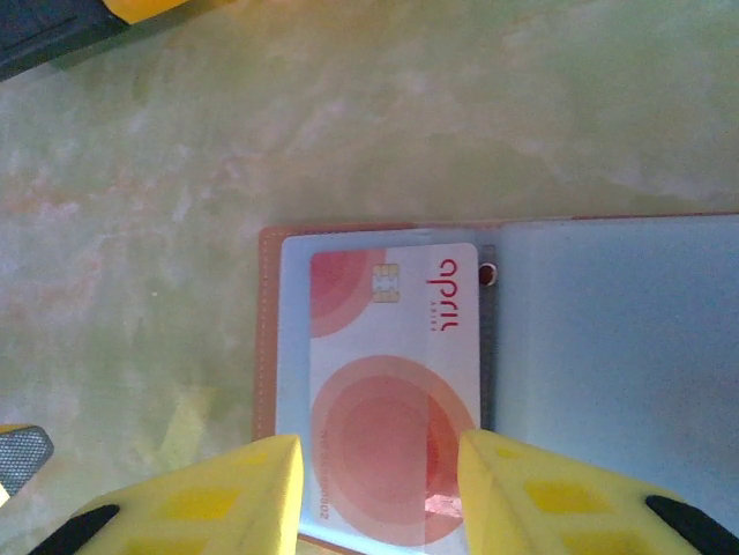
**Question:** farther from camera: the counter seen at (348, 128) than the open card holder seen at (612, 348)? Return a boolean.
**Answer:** True

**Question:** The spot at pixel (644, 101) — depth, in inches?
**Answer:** About 4.5 in.

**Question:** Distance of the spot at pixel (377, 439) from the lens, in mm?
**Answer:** About 131 mm.

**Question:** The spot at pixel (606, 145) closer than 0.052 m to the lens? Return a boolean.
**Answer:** False

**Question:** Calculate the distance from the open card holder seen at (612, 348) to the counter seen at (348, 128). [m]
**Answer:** About 0.105 m.

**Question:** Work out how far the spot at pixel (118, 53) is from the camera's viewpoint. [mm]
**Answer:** About 214 mm.

